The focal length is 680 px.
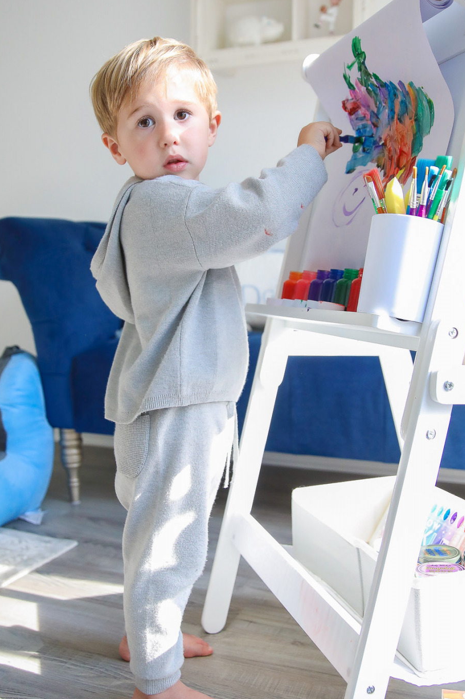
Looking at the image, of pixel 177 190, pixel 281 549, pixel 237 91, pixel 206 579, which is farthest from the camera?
pixel 237 91

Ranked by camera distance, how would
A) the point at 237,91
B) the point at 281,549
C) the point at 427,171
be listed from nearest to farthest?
the point at 427,171, the point at 281,549, the point at 237,91

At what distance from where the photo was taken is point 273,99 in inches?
81.9

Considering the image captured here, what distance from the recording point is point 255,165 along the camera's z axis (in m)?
2.11

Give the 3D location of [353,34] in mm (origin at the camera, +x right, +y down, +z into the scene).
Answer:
(151, -392, 842)

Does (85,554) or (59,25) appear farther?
(59,25)

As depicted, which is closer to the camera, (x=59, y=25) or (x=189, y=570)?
(x=189, y=570)

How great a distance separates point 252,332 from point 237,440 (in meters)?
0.75

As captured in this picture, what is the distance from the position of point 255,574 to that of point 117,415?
609 mm

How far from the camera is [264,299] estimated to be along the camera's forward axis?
1.97m

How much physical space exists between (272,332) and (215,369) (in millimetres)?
195

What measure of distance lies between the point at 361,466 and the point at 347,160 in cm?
125

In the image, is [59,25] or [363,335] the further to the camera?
[59,25]

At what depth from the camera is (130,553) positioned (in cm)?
86

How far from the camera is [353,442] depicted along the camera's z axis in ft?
4.95

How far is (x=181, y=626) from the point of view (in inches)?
43.7

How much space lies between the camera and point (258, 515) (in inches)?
64.8

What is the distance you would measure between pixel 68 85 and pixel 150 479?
187cm

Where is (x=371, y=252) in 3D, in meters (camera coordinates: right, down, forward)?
(0.13, -0.09, 0.66)

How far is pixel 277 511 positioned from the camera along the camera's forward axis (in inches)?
66.0

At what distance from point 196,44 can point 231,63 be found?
0.38 feet

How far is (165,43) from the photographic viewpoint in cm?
84

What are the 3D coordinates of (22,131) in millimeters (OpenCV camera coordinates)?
(-743, -769, 2382)
